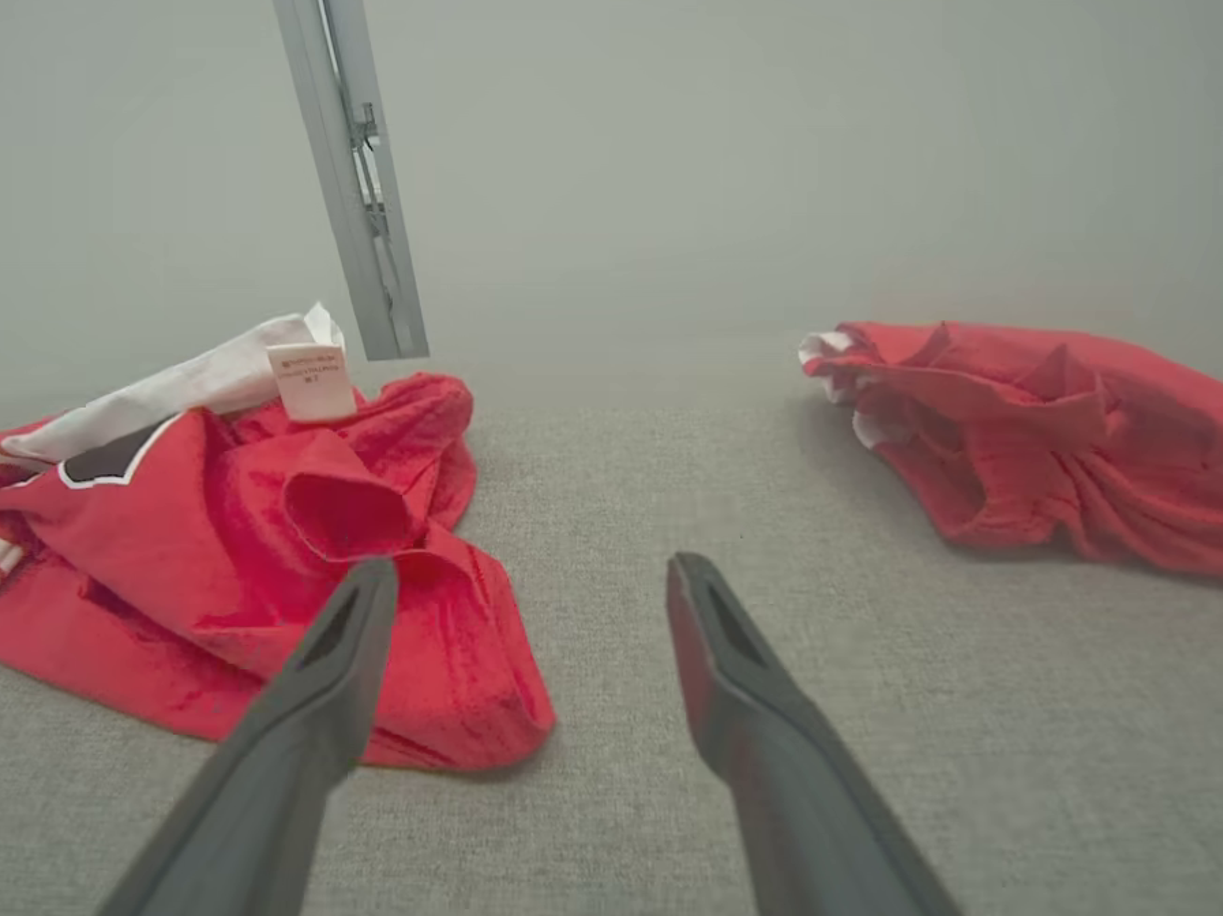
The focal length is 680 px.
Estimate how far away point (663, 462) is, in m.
0.298
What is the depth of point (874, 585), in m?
0.224
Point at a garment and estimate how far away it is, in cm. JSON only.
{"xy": [1046, 432], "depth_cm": 20.3}
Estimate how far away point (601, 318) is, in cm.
73.6
